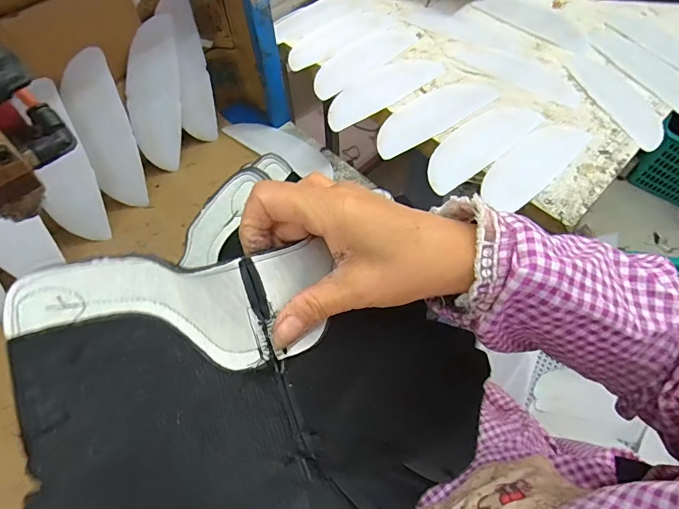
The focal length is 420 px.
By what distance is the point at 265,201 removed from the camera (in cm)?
21.7

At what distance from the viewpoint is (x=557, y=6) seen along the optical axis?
70.3cm

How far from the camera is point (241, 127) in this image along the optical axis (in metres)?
0.662

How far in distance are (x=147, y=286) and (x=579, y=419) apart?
0.822 m

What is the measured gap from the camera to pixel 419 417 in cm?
31.0

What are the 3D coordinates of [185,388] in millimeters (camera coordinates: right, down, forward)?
(-86, 75, 234)

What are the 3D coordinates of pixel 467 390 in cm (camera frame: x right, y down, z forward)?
(11.0, 11.6, 36.1)

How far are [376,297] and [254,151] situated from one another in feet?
1.549

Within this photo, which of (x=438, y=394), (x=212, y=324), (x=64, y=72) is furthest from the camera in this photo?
(x=64, y=72)

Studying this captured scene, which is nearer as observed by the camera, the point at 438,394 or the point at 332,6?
the point at 438,394

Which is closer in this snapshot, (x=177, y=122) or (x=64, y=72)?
(x=64, y=72)

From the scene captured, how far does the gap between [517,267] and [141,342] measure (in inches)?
8.48

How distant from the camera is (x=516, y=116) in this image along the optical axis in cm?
57.5

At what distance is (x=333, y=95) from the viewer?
597 millimetres

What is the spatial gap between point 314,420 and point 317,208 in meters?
0.120

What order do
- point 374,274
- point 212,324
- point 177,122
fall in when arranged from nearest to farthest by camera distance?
1. point 374,274
2. point 212,324
3. point 177,122

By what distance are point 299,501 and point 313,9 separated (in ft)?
2.343

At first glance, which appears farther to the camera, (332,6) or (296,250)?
(332,6)

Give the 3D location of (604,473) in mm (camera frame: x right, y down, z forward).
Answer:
(248, 205, 393)

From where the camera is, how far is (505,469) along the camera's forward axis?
396mm

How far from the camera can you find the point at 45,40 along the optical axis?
439mm

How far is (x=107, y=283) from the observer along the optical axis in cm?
24.9

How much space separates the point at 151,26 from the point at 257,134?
0.645 feet
